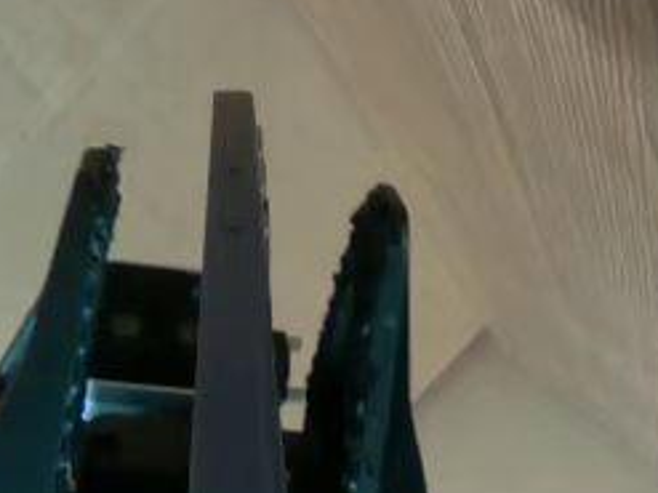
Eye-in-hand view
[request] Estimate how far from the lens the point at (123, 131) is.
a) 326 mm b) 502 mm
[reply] b) 502 mm
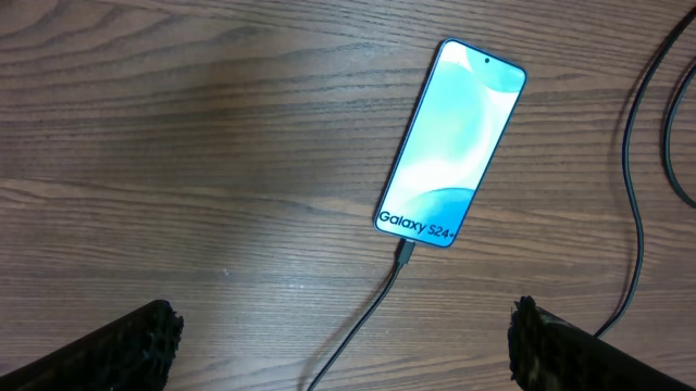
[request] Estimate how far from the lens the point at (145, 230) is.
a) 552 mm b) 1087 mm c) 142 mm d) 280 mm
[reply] d) 280 mm
